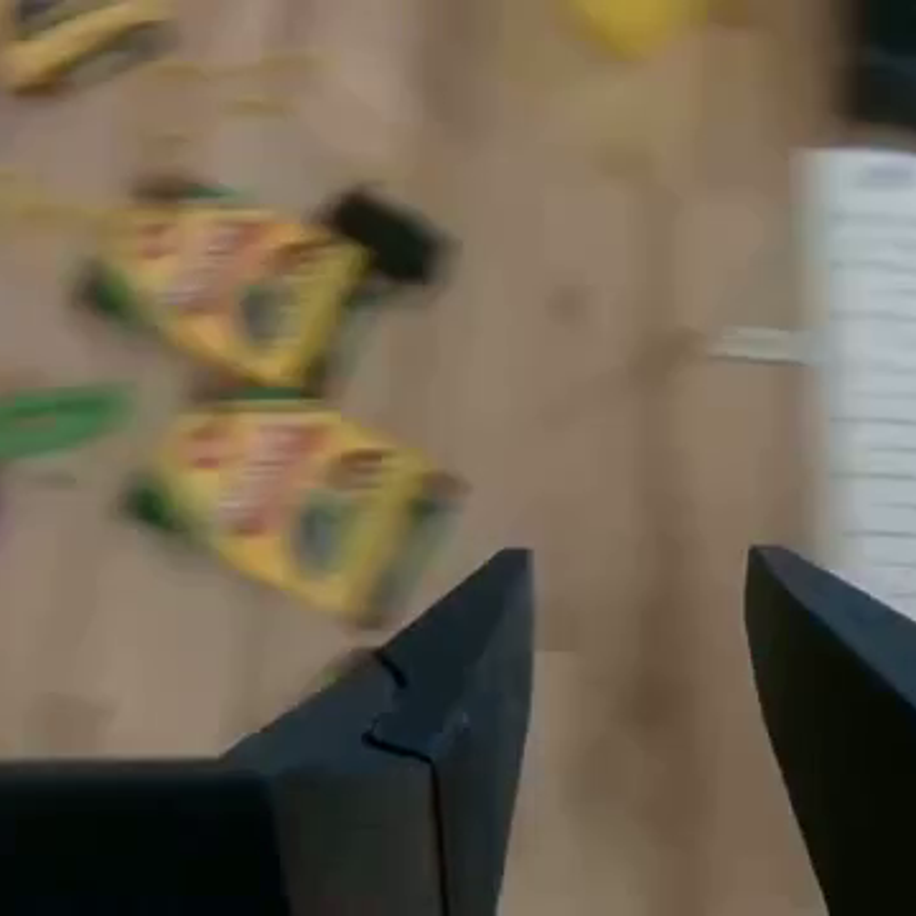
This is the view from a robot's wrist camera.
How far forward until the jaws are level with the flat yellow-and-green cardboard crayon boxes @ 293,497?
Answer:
21.2 cm.
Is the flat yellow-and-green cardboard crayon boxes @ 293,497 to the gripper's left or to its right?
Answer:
Left.
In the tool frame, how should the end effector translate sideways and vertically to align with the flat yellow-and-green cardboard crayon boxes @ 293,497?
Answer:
12.7 cm left, 7.9 cm down.
